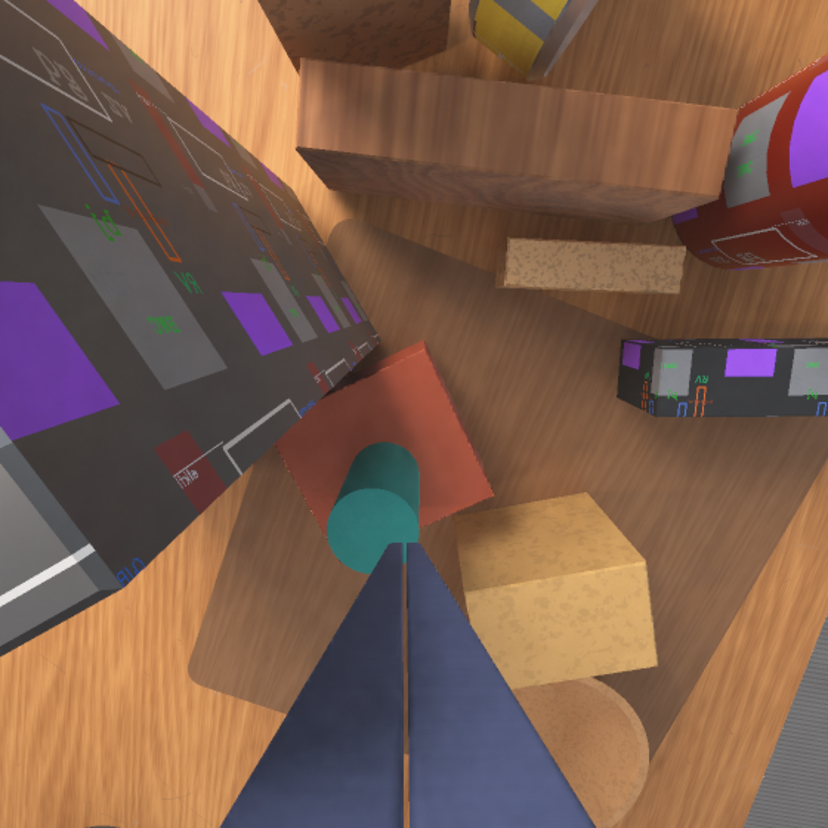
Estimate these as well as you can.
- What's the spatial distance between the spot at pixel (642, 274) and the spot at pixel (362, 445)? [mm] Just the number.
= 133
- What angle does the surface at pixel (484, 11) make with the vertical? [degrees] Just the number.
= 12
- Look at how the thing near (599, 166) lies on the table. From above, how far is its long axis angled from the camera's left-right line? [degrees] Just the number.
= 6
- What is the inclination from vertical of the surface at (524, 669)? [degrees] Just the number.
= 90
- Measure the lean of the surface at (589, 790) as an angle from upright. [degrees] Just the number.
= 41
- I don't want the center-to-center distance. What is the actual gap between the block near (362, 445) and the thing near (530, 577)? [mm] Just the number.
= 21
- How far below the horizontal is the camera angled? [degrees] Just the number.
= 78
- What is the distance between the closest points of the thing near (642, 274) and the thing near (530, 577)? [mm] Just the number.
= 98
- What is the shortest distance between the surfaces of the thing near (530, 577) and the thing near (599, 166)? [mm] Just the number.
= 128
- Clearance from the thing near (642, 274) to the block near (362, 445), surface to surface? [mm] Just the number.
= 41
